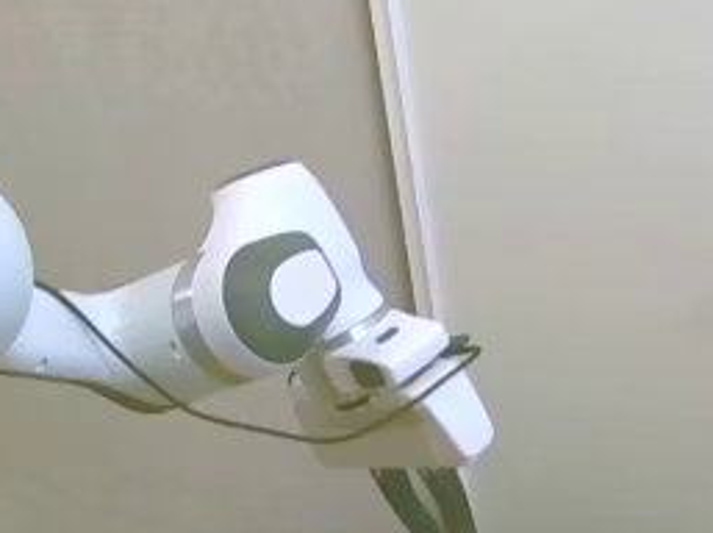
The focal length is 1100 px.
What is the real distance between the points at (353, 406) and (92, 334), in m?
0.197
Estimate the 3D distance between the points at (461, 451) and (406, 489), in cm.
11.7
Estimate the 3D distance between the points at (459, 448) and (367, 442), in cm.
11.1
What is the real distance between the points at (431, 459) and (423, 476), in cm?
3.7
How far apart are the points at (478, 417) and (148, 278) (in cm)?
25.3
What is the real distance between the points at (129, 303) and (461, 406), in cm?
24.3
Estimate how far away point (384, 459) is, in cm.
88.7
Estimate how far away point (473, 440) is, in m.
0.810
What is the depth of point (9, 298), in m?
0.566
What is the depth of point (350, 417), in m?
0.889
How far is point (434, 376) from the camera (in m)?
0.805
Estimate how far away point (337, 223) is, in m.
0.810
